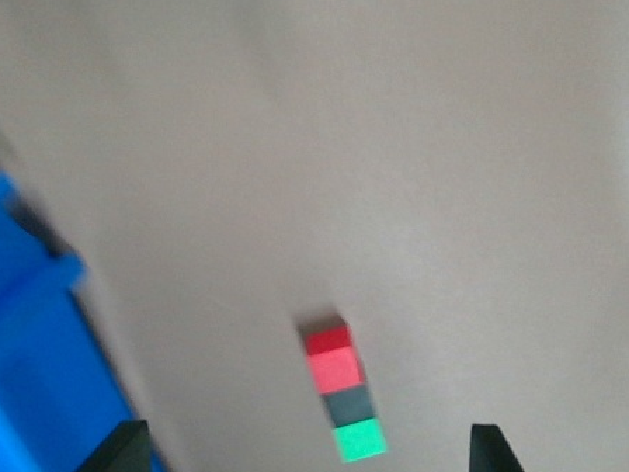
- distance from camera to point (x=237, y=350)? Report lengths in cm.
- 42.6 cm
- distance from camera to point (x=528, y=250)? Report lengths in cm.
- 41.3 cm
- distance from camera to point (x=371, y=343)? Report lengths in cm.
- 43.1 cm
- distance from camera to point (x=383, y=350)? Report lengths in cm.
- 43.4 cm
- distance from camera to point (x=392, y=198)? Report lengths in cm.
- 39.5 cm
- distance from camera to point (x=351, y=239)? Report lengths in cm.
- 40.3 cm
